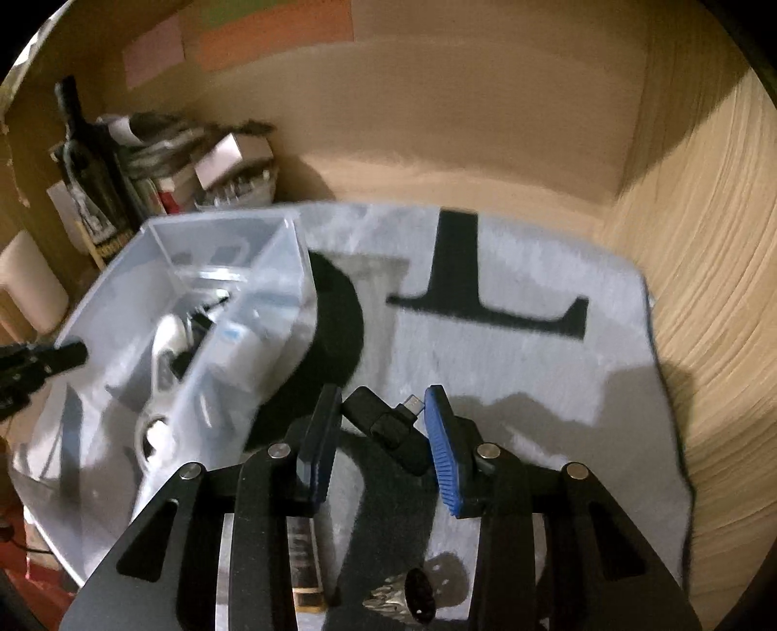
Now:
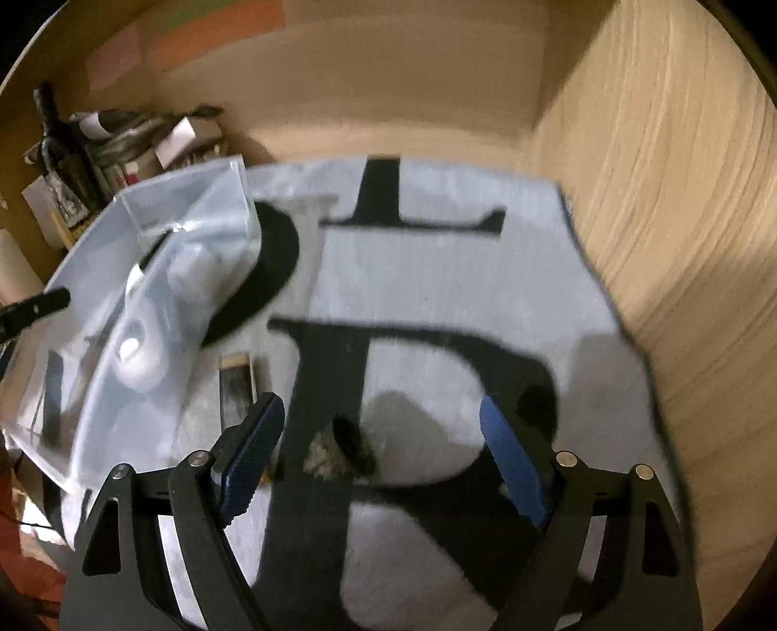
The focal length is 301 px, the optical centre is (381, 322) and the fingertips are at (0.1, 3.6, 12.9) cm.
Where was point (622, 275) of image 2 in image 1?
[695, 399]
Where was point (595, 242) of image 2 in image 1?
[674, 351]
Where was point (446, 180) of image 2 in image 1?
[530, 255]
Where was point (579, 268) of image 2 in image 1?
[653, 381]
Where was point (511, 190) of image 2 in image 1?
[596, 275]
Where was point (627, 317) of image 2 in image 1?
[689, 443]
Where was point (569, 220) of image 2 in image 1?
[649, 318]
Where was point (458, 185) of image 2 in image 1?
[542, 263]
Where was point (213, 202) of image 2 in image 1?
[261, 258]
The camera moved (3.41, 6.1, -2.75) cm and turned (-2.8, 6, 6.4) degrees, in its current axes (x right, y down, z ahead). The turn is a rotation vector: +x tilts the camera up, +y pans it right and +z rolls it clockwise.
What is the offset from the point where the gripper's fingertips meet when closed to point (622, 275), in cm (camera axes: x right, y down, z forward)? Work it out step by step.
Match in image 1: (695, 399)
Lens distortion: too large to triangulate
Depth ≈ 17.1 cm
Right of the camera ≈ 18.3 cm
Down from the camera ≈ -3.5 cm
From the fingertips = (right, down, depth) - fingertips = (18.3, -3.5, 17.1) - (0.1, 3.6, 12.9) = (18.2, -7.1, 4.2) cm
Would closing now pinch that exact spot? no
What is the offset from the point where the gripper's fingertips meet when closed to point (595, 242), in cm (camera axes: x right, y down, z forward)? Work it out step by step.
Match in image 1: (674, 351)
Lens distortion: too large to triangulate
Depth ≈ 20.7 cm
Right of the camera ≈ 18.7 cm
Down from the camera ≈ -7.0 cm
From the fingertips = (right, down, depth) - fingertips = (18.7, -7.0, 20.7) - (0.1, 3.6, 12.9) = (18.6, -10.6, 7.8) cm
Would closing now pinch that exact spot? no
